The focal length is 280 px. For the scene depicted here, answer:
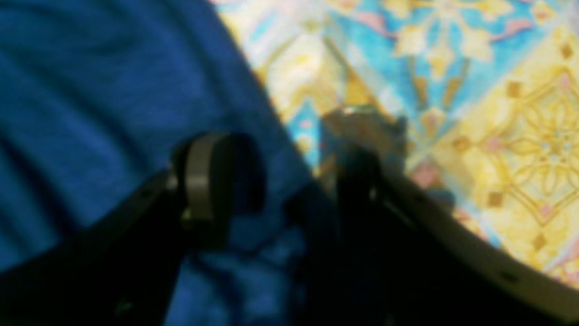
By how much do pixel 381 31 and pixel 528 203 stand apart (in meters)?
0.117

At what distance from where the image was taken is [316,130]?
0.138 m

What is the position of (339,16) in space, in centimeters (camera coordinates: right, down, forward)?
(2.4, -7.0, 13.6)

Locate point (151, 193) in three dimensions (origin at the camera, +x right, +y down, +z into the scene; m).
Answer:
(-0.040, 0.009, 0.079)

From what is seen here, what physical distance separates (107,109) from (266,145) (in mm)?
78

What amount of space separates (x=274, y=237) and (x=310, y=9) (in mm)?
109

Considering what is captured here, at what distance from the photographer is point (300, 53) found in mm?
135

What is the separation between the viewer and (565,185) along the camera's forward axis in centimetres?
15.0

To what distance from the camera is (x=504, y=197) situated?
5.83 inches

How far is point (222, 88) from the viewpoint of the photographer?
134 millimetres

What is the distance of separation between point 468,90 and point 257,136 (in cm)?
10.7

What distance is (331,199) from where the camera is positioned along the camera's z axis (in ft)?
0.433

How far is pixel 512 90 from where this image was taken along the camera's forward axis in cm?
14.5

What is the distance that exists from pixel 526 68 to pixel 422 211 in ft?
0.410

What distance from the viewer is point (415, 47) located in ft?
0.458

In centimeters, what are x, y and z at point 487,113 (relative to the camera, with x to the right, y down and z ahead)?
(9.9, -2.5, 14.4)

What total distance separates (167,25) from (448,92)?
13.9cm

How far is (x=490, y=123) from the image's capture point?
14.5cm

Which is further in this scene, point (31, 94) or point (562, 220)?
point (562, 220)
